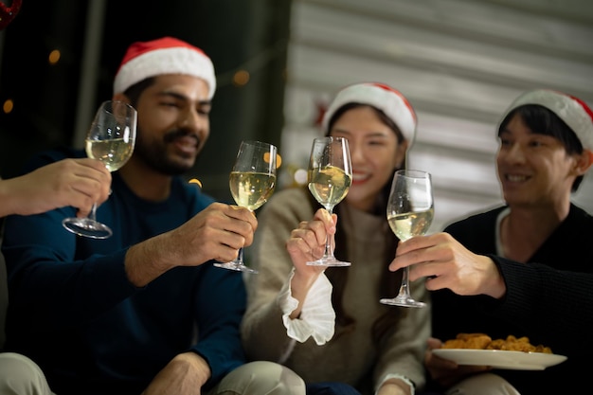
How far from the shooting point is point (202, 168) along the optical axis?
326 cm

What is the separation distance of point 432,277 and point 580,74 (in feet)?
9.83

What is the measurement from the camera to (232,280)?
2.06 metres

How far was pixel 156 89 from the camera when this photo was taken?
2211mm

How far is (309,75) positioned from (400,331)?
2282mm

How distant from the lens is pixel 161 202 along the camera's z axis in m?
2.10

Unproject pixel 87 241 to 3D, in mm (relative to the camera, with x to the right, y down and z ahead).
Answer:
(-572, 119, 1903)

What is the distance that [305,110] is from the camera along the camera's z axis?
4.00 m

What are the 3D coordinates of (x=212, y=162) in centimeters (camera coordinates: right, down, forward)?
(-40, -17, 328)

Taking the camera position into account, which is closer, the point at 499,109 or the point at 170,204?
the point at 170,204

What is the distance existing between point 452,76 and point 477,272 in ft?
9.88

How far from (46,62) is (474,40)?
2670 millimetres

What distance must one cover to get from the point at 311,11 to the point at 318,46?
21cm

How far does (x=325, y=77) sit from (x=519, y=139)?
198 centimetres

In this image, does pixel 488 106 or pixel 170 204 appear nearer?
pixel 170 204

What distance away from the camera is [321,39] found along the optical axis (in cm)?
409

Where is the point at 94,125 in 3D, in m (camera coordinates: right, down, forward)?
(-0.46, -0.16, 1.59)

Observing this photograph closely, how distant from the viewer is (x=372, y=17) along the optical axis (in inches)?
168

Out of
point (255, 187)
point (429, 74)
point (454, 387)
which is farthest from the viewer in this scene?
point (429, 74)

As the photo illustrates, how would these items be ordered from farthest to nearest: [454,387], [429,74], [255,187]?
[429,74] → [454,387] → [255,187]

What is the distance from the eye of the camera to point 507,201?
224 cm

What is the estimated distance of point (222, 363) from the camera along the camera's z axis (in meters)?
1.75
